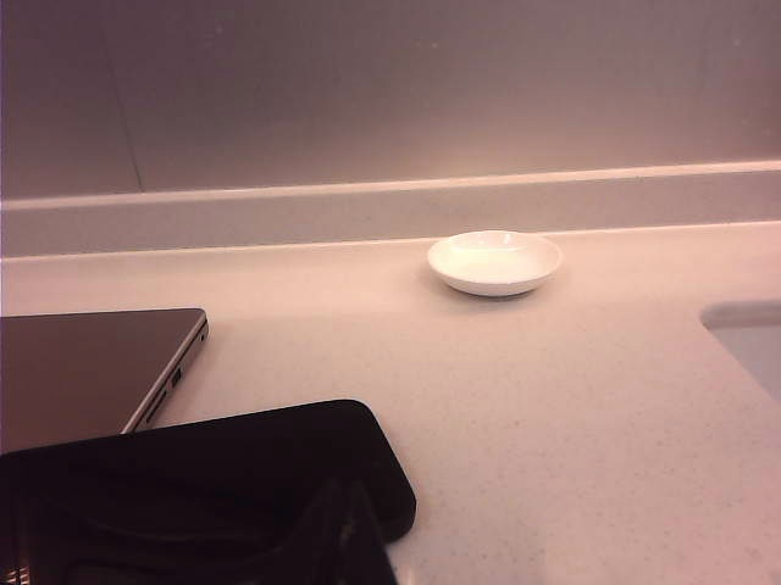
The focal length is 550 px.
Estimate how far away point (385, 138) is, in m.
0.495
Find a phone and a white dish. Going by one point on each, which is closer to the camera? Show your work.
Phone: at (201, 489), depth ≈ 23.2 cm
White dish: at (494, 261), depth ≈ 44.2 cm
Depths: 23.2 < 44.2
Answer: phone
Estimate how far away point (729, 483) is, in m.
0.234
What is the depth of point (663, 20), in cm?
45.0
